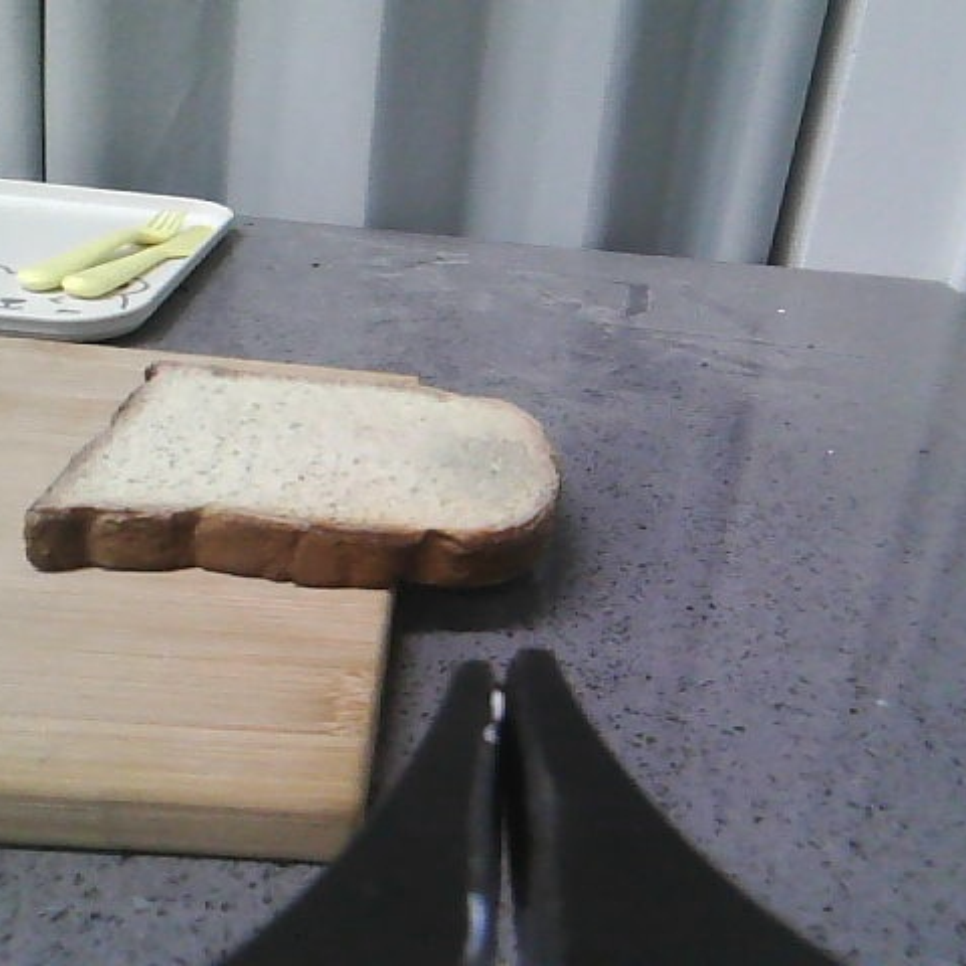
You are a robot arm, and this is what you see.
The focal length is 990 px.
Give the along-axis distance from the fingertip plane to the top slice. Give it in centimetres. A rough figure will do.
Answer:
about 16 cm
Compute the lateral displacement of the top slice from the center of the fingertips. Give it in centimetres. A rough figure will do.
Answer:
6 cm to the left
